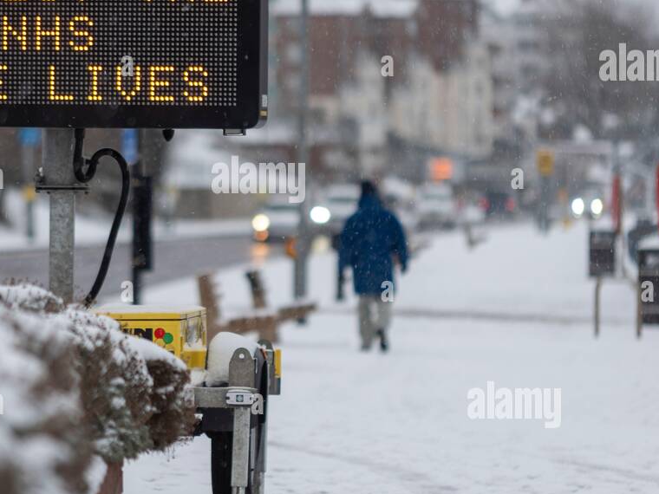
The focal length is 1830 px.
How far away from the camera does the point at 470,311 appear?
2819cm

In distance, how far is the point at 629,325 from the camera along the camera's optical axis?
25811 millimetres

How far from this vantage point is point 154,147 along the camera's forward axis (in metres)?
42.2

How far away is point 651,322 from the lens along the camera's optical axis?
2521 cm

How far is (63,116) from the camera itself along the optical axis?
28.6 feet

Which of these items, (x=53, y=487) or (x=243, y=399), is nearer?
(x=53, y=487)

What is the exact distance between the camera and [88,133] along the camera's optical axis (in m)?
63.5

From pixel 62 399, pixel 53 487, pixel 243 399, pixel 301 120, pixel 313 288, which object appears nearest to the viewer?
pixel 53 487

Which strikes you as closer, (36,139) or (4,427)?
(4,427)

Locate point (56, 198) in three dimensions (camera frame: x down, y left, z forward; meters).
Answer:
(-0.26, 1.47, 9.83)

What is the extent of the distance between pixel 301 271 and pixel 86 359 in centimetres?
2034

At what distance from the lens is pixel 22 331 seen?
532 centimetres

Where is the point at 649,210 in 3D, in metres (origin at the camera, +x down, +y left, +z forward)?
(-1.45, -12.54, 72.40)

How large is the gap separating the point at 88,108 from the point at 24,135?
45.5m

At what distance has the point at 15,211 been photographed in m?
59.0

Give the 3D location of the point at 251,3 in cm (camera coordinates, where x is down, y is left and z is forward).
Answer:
(-116, 37, 867)

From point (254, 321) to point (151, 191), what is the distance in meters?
2.10

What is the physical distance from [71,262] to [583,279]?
100ft

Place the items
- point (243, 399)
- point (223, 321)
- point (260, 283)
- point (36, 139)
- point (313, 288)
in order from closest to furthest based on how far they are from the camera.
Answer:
point (243, 399) < point (223, 321) < point (260, 283) < point (313, 288) < point (36, 139)

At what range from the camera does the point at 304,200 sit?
27.0m

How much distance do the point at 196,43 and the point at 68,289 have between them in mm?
1548

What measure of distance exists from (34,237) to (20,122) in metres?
45.6

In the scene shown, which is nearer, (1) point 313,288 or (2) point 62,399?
(2) point 62,399
